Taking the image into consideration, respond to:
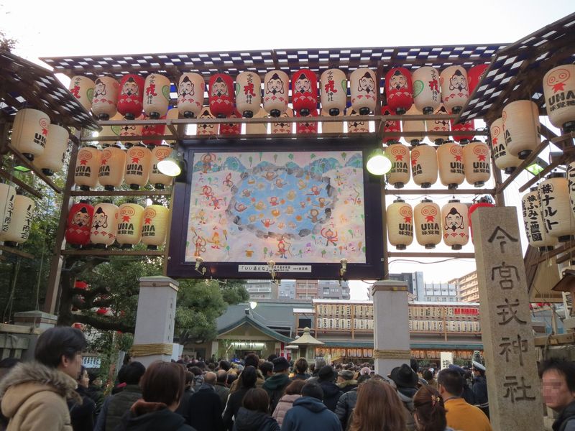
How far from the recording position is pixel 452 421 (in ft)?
12.3

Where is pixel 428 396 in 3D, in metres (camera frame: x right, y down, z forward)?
(0.93, 1.19, 2.88)

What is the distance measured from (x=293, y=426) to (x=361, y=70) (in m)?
7.93

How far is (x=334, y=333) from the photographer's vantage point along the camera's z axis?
92.4ft

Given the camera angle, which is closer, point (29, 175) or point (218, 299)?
point (29, 175)

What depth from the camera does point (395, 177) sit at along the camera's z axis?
934 centimetres

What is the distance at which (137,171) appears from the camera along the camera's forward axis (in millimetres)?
9711

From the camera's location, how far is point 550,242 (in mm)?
7371

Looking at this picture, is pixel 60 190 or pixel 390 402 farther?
pixel 60 190

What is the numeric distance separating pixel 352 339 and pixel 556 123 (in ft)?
76.9

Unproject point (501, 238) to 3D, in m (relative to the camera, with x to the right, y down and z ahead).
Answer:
(2.25, 0.25, 4.61)

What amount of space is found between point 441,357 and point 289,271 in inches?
659

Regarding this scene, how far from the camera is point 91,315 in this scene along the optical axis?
15.7 m

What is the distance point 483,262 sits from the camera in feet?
15.1

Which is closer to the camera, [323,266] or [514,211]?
[514,211]

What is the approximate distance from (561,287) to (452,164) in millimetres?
3559

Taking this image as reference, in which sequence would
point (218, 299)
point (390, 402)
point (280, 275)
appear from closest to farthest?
point (390, 402), point (280, 275), point (218, 299)

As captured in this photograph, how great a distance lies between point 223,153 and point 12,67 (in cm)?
435

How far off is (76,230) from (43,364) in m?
7.75

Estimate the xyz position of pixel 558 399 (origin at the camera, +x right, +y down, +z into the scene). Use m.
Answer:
(1.97, 1.34, 3.19)

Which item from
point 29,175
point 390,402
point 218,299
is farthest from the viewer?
point 218,299

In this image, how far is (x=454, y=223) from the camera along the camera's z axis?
9.09 meters

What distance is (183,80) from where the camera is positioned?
9.91 metres
